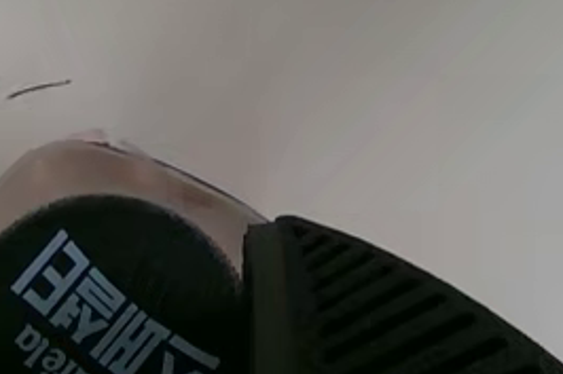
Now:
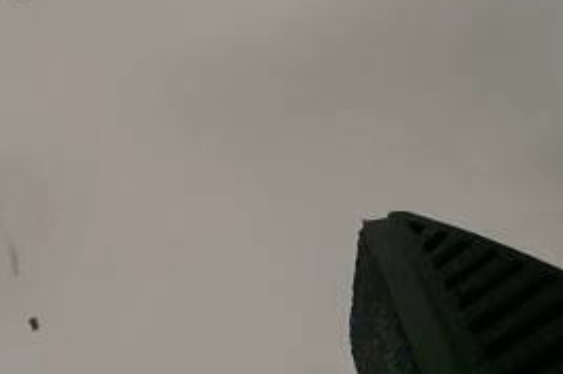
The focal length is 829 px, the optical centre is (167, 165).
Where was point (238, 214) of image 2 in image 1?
out of view
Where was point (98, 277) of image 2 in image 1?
out of view
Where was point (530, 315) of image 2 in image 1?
on the gripper
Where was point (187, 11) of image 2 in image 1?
out of view
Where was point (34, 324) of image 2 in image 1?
out of view
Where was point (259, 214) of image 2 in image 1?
out of view
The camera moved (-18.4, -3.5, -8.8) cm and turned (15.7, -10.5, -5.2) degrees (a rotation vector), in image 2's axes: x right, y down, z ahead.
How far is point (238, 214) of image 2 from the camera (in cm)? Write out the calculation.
Same point in image 1: out of view, so can't triangulate
Estimated depth ≈ 42.2 cm
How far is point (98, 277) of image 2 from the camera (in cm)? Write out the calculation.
Same point in image 1: out of view, so can't triangulate
Estimated depth ≈ 41.1 cm
